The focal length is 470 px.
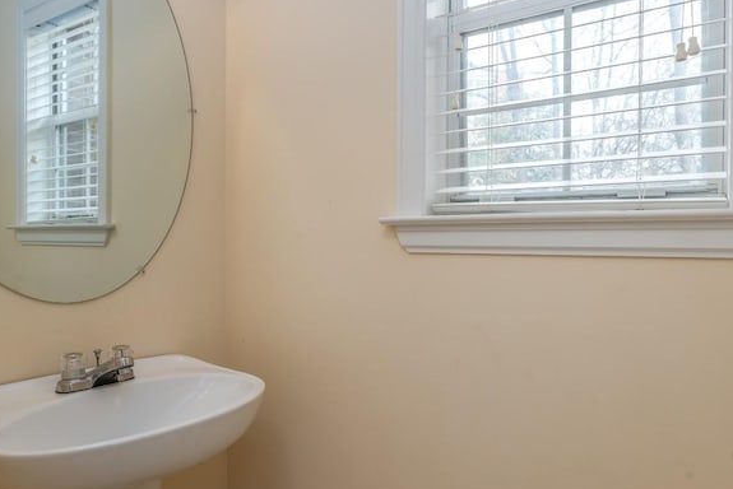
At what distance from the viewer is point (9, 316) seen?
1040 mm

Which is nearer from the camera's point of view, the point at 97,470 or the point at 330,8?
the point at 97,470

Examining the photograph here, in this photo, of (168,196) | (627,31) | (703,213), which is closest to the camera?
(703,213)

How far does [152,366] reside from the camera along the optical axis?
1.22 m

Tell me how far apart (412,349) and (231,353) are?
657 millimetres

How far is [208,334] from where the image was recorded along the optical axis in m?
1.42

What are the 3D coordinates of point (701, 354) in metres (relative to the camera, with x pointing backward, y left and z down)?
(-0.77, -0.56, 0.18)

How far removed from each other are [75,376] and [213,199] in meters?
0.60

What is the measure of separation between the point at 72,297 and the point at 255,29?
2.88ft

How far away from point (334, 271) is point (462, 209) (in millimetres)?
365

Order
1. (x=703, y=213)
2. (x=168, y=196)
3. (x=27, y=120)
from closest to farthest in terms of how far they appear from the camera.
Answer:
1. (x=703, y=213)
2. (x=27, y=120)
3. (x=168, y=196)

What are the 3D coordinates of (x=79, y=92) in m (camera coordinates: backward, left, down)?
(-1.18, 0.71, -0.38)

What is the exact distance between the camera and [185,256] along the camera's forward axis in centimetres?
136

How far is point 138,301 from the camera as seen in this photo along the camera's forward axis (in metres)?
1.25

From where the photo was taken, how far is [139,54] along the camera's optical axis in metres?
1.27

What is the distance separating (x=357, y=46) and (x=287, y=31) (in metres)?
0.26

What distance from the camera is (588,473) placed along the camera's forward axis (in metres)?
0.87

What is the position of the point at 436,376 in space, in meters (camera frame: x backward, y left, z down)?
(-1.04, -0.16, 0.29)

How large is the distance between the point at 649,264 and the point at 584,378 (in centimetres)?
24

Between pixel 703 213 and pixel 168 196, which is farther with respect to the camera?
pixel 168 196

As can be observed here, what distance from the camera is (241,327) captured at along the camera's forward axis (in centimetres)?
144

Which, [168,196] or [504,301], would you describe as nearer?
[504,301]

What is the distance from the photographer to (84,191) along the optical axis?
118cm
